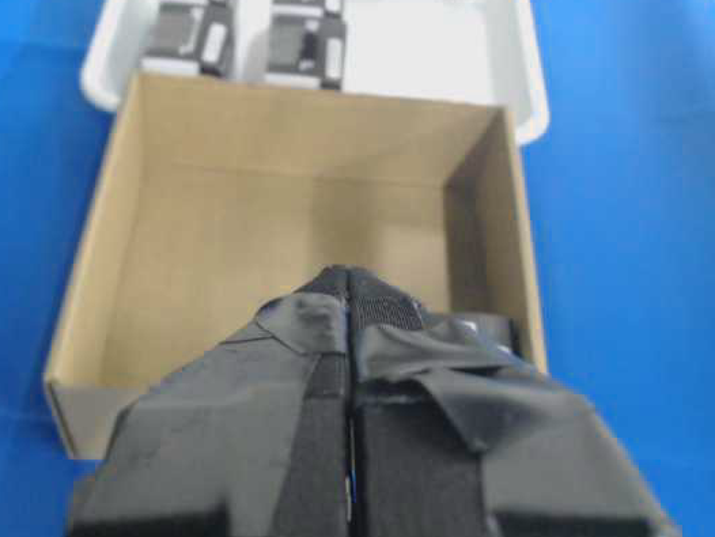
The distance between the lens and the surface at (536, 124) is 54.3 cm.
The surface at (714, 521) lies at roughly 42.6 cm from the camera.
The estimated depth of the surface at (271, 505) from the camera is 7.8 cm.
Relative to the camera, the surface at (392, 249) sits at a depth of 51.1 cm.
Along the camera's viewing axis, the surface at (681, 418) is 46.1 cm out.
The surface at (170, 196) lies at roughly 52.0 cm from the camera.
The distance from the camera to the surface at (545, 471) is 8.1 cm.
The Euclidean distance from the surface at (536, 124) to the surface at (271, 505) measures 49.3 cm.
